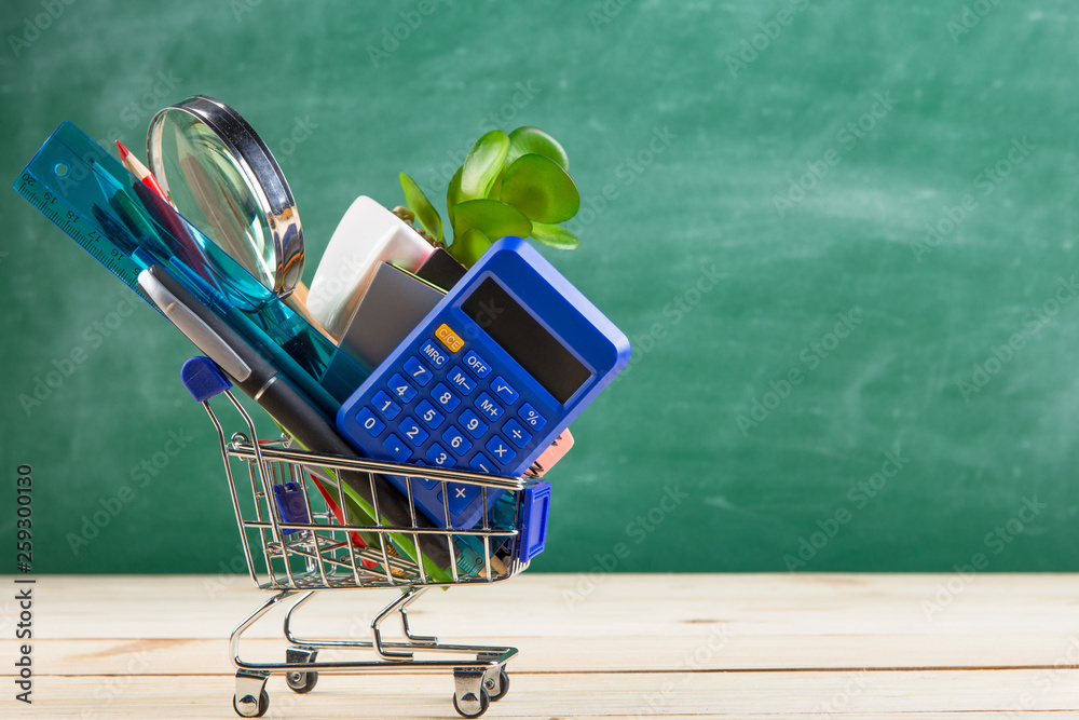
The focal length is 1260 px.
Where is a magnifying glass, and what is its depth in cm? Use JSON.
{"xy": [230, 190], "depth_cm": 42.5}
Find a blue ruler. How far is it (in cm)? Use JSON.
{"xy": [176, 248], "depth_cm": 41.6}
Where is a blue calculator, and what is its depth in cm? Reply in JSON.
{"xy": [486, 380], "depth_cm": 41.5}
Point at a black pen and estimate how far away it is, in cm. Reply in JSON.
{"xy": [281, 401], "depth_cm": 41.2}
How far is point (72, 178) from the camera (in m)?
0.404
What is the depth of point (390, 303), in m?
0.428
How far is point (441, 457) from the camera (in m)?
0.418
